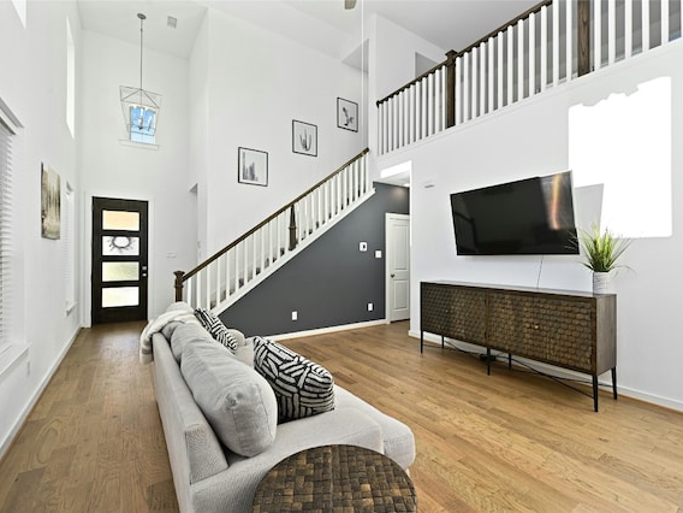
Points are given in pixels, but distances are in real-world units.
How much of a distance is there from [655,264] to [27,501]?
4.41m

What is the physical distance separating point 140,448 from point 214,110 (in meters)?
5.06

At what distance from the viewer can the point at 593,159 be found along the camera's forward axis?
10.7 feet

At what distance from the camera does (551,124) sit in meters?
3.58

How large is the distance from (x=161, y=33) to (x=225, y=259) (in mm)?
4426

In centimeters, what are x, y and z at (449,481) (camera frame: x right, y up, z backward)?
(58, -121, -193)

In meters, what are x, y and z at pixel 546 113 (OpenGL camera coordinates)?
(2.09, 1.45, -3.62)

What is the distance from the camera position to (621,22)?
16.5 feet

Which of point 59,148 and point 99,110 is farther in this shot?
point 99,110

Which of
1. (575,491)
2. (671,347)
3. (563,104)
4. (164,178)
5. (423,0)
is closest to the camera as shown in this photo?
(575,491)

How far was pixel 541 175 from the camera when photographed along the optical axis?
3.66 m

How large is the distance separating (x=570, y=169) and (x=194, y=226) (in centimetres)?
635

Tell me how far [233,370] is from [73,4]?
651cm

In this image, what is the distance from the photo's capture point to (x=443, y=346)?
4583mm

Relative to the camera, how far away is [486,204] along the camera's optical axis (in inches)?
159

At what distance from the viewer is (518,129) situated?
3.87 m

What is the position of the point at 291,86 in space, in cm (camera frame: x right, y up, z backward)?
(-90, 310, -659)

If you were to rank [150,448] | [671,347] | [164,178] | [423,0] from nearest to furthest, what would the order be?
[150,448] < [671,347] < [423,0] < [164,178]

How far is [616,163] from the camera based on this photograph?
3.11m

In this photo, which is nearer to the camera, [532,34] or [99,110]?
[532,34]

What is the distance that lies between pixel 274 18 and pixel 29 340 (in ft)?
19.0

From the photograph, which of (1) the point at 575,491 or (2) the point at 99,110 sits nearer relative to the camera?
(1) the point at 575,491

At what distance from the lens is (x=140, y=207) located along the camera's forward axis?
22.1ft
